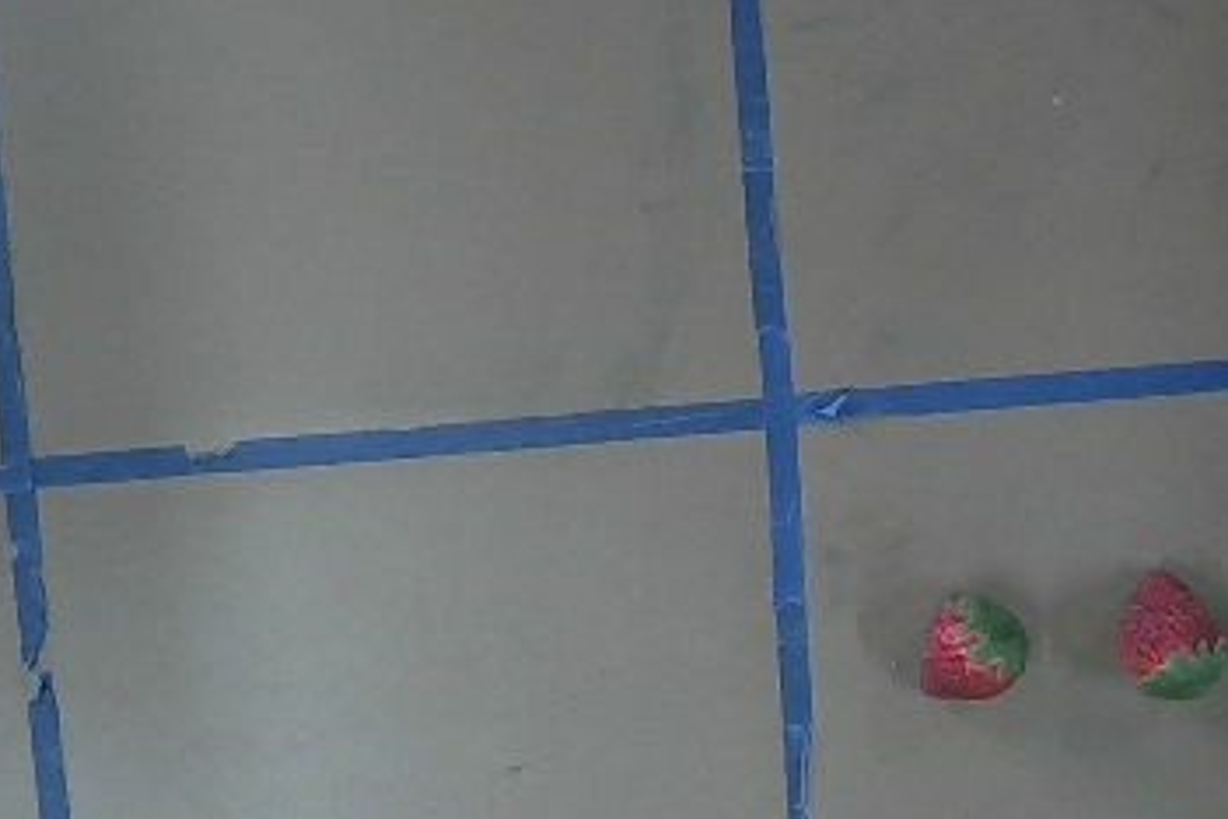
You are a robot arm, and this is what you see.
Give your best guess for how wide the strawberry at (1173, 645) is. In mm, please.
34 mm.
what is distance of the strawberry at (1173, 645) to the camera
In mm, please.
492 mm.
